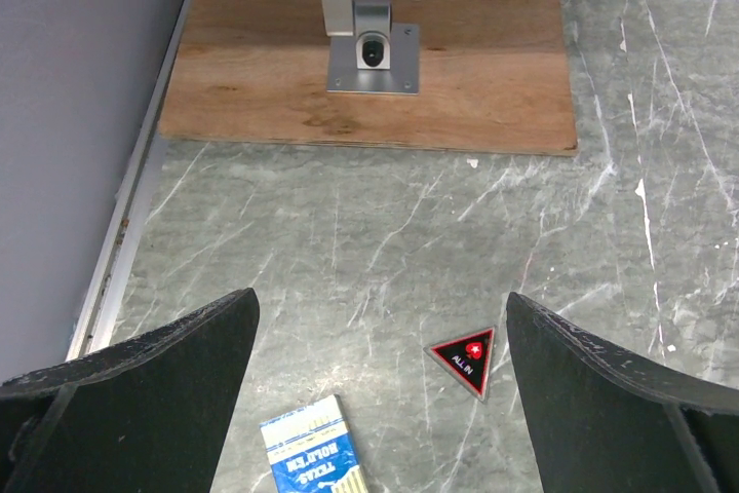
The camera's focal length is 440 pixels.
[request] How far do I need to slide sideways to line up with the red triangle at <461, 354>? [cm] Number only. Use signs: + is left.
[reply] -6.1
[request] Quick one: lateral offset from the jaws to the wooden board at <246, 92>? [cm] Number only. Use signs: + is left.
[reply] 16.0
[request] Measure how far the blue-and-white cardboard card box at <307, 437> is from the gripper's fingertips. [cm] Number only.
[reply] 25.3
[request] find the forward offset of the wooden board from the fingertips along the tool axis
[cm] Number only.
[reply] 34.9
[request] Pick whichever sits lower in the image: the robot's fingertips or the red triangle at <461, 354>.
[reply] the red triangle at <461, 354>
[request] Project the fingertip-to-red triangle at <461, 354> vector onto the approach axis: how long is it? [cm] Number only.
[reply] 9.6
